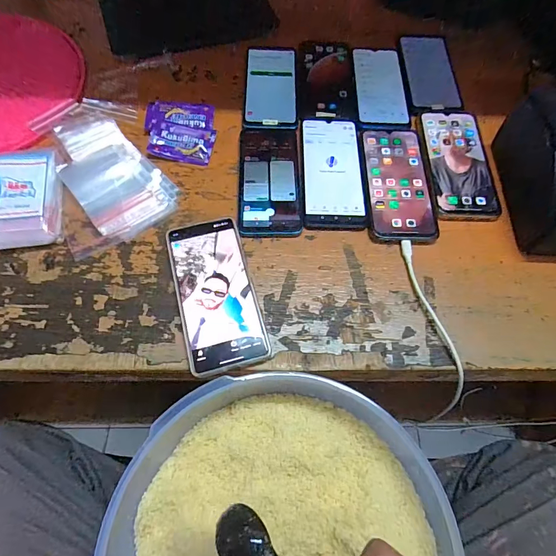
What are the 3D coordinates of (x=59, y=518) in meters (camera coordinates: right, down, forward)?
(-0.241, 0.265, 0.401)

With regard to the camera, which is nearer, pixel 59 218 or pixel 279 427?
pixel 279 427

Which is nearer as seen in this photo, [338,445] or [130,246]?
[338,445]

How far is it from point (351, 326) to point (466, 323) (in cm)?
12.3

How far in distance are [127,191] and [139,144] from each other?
0.254ft

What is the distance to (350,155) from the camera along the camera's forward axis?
18.39 inches

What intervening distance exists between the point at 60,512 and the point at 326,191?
47.7 cm

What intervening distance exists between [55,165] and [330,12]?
47.7 cm

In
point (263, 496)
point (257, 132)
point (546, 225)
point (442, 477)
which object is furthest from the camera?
point (442, 477)

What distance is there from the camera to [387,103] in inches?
20.05

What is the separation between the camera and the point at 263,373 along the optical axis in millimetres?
358

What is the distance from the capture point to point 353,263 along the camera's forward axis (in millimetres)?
412

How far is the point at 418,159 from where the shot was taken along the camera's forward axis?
1.523 feet

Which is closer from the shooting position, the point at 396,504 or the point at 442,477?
the point at 396,504

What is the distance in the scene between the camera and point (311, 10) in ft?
1.90

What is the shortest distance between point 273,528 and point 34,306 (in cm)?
32.1

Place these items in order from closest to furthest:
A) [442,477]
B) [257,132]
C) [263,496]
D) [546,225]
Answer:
1. [263,496]
2. [546,225]
3. [257,132]
4. [442,477]

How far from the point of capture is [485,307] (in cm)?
39.1

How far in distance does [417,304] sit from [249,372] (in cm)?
19.2

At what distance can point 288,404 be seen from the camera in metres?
0.39

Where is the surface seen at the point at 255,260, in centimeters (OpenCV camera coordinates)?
(-2.5, -1.9, 40.8)

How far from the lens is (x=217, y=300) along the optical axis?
0.37 m

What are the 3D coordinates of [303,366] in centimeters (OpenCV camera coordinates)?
(2.5, 8.7, 36.0)
